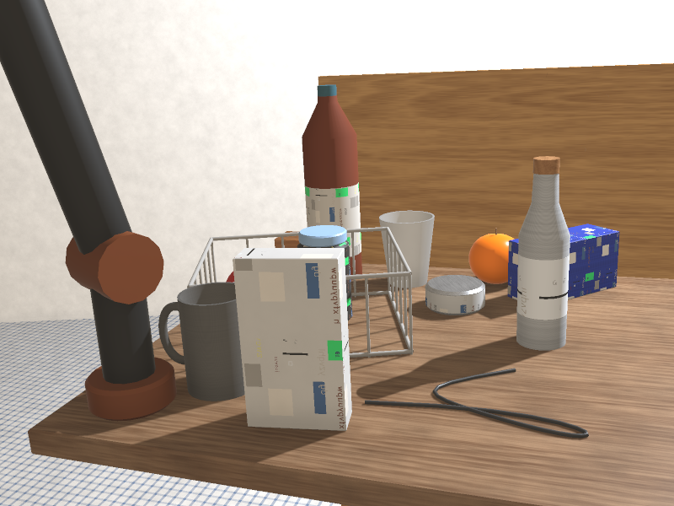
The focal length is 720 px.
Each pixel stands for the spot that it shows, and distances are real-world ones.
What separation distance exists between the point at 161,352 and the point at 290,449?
0.308 metres

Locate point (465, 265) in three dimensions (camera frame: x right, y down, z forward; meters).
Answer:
(0.277, 0.026, 1.557)

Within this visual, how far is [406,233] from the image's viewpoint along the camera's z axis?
1.098 meters

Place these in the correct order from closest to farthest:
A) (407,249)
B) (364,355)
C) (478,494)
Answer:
(478,494) → (364,355) → (407,249)

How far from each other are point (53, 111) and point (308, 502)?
1669mm

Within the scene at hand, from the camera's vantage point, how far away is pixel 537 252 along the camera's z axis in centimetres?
85.3

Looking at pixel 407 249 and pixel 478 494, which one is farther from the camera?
pixel 407 249

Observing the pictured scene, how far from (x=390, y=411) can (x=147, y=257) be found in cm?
29.8

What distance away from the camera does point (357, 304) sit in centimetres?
107.5

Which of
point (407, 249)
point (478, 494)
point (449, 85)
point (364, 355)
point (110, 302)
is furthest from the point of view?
point (449, 85)

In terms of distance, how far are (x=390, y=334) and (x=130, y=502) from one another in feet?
4.915

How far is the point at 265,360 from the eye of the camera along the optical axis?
71.4 cm

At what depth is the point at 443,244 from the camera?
5.119ft

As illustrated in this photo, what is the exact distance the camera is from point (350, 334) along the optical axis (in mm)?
963

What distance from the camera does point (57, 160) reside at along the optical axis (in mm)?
685

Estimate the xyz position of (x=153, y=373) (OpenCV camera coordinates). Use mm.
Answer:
(-201, 131, 792)

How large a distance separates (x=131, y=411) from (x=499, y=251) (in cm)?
59.3

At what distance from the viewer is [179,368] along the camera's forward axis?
883mm

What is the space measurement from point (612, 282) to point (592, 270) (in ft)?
0.172

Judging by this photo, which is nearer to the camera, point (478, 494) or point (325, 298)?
point (478, 494)

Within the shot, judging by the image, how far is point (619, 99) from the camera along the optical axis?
1370 millimetres

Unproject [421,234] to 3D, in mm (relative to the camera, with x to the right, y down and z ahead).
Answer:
(129, -29, 1103)
